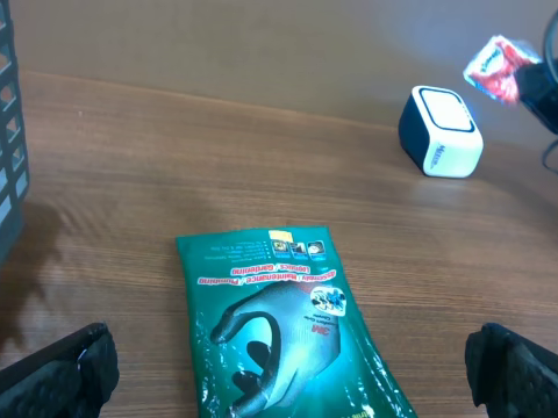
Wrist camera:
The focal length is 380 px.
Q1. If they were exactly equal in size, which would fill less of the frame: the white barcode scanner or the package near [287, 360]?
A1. the white barcode scanner

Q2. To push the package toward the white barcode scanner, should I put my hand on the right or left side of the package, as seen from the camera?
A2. left

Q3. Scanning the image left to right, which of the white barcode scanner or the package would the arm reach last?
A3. the white barcode scanner

